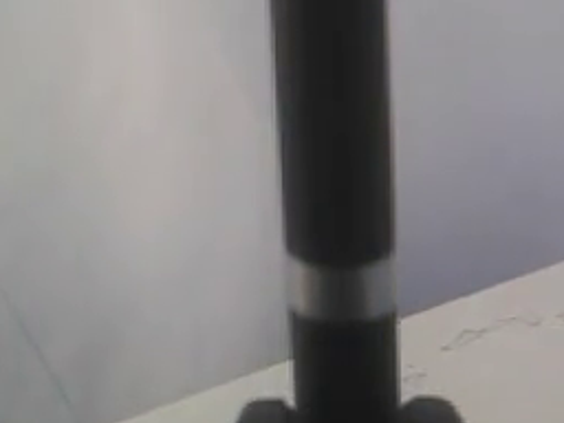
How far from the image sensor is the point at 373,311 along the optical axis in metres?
0.093

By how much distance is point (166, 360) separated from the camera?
1.864 feet

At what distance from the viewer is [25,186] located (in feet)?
1.702

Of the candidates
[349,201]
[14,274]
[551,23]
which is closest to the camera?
[349,201]

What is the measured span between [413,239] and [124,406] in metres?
0.180

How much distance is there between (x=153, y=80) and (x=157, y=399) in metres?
0.182

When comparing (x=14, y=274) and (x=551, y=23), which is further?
(x=14, y=274)

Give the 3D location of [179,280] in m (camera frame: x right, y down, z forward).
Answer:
(-0.051, 0.035, 0.544)

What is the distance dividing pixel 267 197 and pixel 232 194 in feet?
0.056

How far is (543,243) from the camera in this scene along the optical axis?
0.536 metres

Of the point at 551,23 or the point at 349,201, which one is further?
the point at 551,23

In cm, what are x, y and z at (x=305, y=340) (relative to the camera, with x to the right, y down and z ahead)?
(0.2, 1.1, 9.5)

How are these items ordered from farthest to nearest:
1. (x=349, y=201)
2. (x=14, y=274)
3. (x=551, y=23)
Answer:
1. (x=14, y=274)
2. (x=551, y=23)
3. (x=349, y=201)

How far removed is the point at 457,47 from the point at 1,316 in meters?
0.263

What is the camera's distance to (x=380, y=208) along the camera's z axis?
0.298 ft

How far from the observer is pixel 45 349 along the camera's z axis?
1.852 feet

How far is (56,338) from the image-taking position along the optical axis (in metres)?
0.561

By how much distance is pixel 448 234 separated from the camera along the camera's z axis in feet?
1.747

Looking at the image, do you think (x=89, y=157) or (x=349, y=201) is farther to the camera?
(x=89, y=157)

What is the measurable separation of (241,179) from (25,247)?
112mm

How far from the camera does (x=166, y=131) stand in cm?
50.4

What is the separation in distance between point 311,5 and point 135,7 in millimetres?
403

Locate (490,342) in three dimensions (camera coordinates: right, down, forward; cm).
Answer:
(8.4, 5.3, 43.4)
